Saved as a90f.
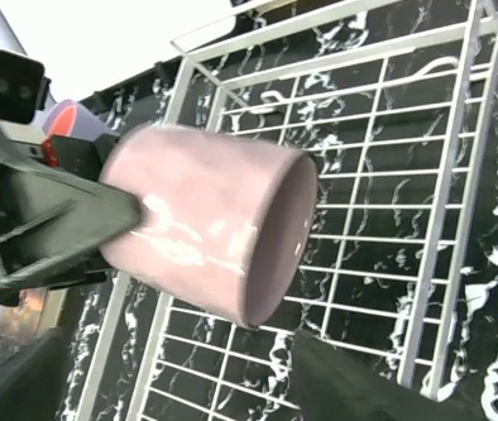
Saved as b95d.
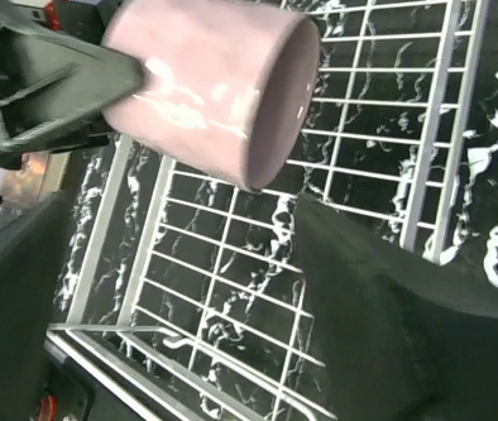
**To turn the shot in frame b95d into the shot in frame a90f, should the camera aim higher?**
yes

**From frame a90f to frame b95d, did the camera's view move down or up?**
down

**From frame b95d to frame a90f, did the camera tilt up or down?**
up

